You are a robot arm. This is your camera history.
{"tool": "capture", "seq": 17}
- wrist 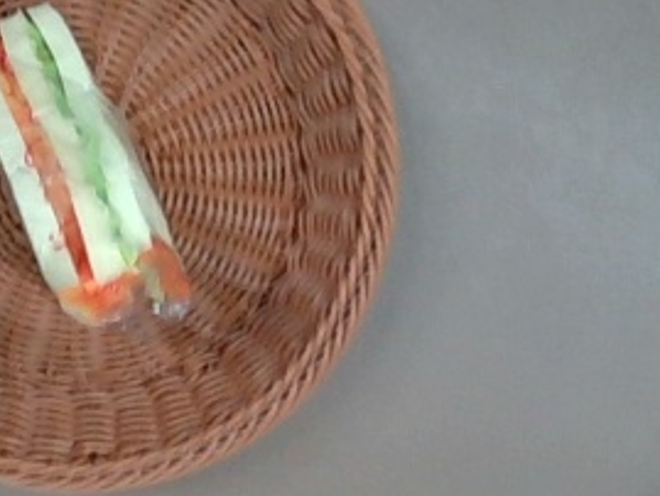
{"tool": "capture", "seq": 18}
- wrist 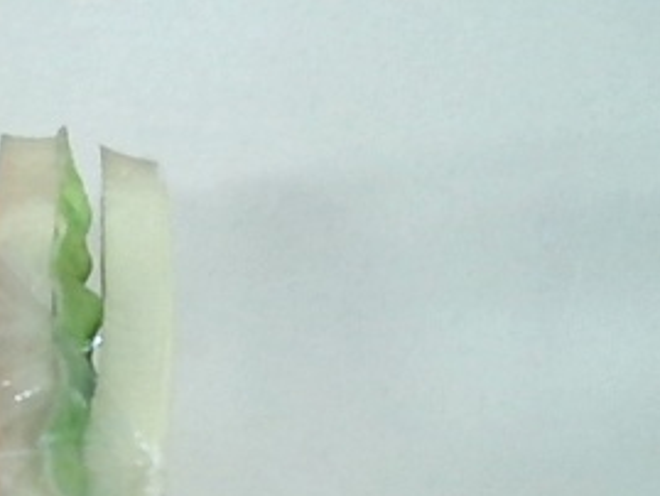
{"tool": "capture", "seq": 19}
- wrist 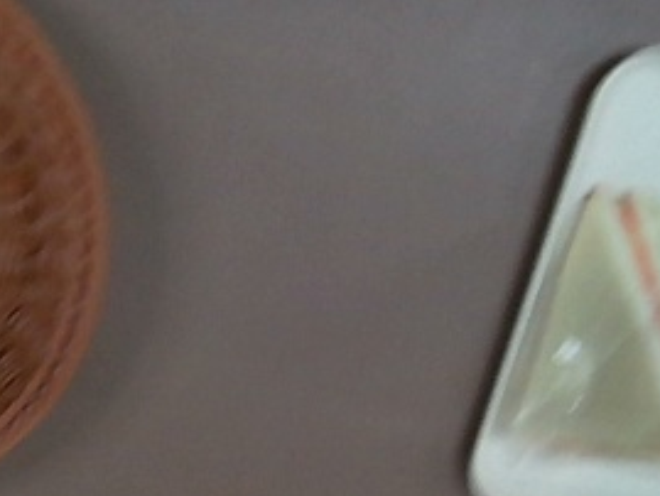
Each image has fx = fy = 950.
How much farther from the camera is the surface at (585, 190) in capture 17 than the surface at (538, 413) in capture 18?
19.1 cm
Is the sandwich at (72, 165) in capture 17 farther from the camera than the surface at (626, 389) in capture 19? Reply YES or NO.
NO
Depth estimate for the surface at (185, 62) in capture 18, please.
around 27.0 cm
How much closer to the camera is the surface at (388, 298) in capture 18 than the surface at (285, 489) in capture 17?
21.8 cm
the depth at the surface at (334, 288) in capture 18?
around 28.9 cm
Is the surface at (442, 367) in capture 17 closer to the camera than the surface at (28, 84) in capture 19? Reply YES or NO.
NO
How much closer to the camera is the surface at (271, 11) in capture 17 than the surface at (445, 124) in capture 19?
8.1 cm
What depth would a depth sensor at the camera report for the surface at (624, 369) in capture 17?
around 52.8 cm
